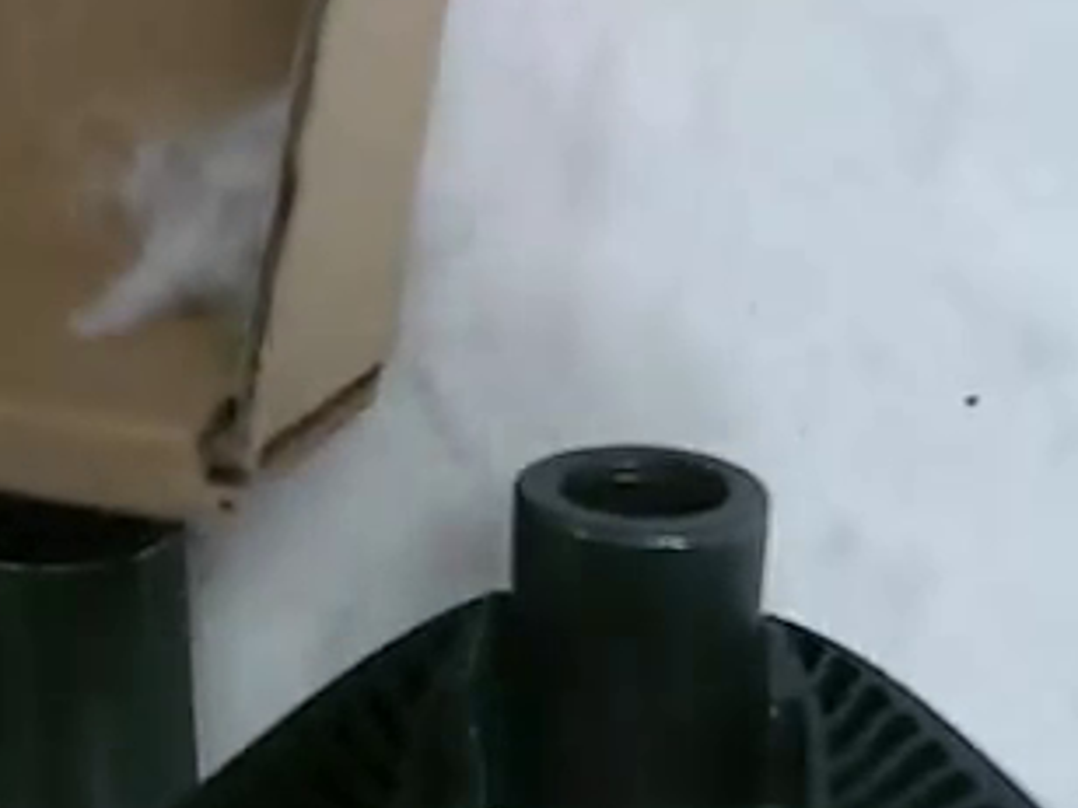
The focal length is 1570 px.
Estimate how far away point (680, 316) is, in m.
0.13
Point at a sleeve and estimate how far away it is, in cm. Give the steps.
Position in the image: (638, 589)
Opposite edges: (507, 716), (786, 697)
Span in pixels = sqrt((786 - 507)^2 + (716 - 697)^2) = 280 px
Actual span ≈ 2.1 cm
Distance = focal length * actual span / span in pixels = 1570 * 2.1 / 280 = 11.8 cm
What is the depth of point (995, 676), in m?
0.13
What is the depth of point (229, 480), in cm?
9.2
